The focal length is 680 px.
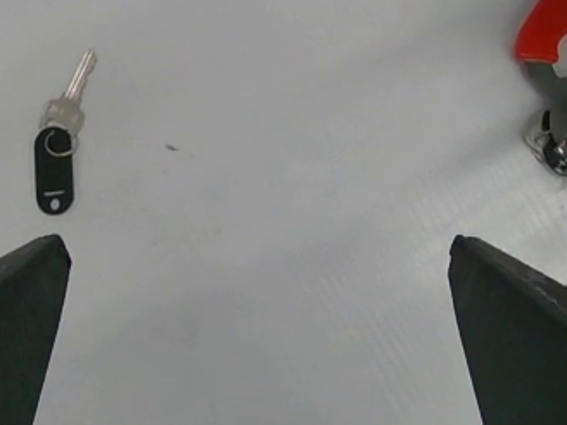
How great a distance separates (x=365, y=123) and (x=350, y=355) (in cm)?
11.4

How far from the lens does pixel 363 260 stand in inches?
13.21

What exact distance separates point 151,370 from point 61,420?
5.5 centimetres

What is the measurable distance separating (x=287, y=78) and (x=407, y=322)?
0.136m

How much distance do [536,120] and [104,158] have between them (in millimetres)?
222

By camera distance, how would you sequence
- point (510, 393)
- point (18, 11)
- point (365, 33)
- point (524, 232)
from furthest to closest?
point (18, 11) → point (365, 33) → point (524, 232) → point (510, 393)

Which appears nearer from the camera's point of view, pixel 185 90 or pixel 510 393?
pixel 510 393

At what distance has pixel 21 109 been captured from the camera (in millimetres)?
373

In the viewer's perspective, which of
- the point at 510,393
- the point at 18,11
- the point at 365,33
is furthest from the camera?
the point at 18,11

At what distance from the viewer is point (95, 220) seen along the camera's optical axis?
35.9 centimetres

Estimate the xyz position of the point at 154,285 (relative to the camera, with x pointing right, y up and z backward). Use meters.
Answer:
(-0.066, -0.037, -0.351)

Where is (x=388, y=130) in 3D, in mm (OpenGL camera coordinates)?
(52, 41, -340)

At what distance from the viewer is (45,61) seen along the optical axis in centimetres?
37.4

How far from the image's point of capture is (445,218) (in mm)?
331

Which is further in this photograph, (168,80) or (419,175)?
(168,80)

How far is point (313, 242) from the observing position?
0.340 m

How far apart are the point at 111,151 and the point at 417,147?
0.161 metres

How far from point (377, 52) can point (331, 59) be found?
0.024 m

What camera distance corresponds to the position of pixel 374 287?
1.093 feet

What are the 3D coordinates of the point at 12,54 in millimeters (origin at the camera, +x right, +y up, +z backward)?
(-155, 90, -378)

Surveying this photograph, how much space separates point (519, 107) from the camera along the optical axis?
33.1 centimetres

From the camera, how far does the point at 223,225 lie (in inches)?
13.71

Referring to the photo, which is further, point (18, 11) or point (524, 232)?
point (18, 11)
